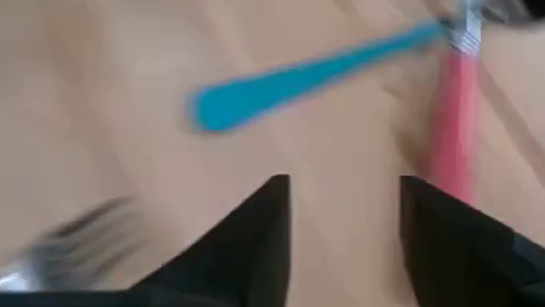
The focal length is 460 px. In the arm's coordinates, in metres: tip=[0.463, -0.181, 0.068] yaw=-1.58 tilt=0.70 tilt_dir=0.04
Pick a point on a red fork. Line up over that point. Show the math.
Red fork: pixel (455, 120)
Spot straight below the gripper: (341, 223)
Gap right in the image ≈ 0.044 m
Gap up in the image ≈ 0.036 m
Image right, in the arm's axes = (cos(yaw), sin(yaw)) = (cos(-1.58), sin(-1.58)) = (-0.009, -1.000)
Image up, in the arm's axes = (-sin(yaw), cos(yaw)) = (1.000, -0.009)
Move = gap right × image right + gap up × image up = 0.044 × (-0.009, -1.000) + 0.036 × (1.000, -0.009) = (0.036, -0.044) m
Target = tip + move = (0.463, -0.181) + (0.036, -0.044) = (0.499, -0.225) m
Distance to move = √(0.036² + (-0.044)²) = 0.057 m
Already lined up (within 0.02 m)? 0.057 ≥ 0.02, so no
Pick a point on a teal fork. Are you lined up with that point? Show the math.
Teal fork: pixel (313, 76)
Spot straight below the gripper: (341, 223)
Gap right in the image ≈ -0.011 m
Gap up in the image ≈ 0.059 m
Image right, in the arm's axes = (cos(yaw), sin(yaw)) = (cos(-1.58), sin(-1.58)) = (-0.009, -1.000)
Image up, in the arm's axes = (-sin(yaw), cos(yaw)) = (1.000, -0.009)
Move = gap right × image right + gap up × image up = -0.011 × (-0.009, -1.000) + 0.059 × (1.000, -0.009) = (0.059, 0.010) m
Target = tip + move = (0.463, -0.181) + (0.059, 0.010) = (0.522, -0.171) m
Distance to move = √(0.059² + 0.010²) = 0.060 m
Lined up (within 0.02 m)? 0.060 ≥ 0.02, so no
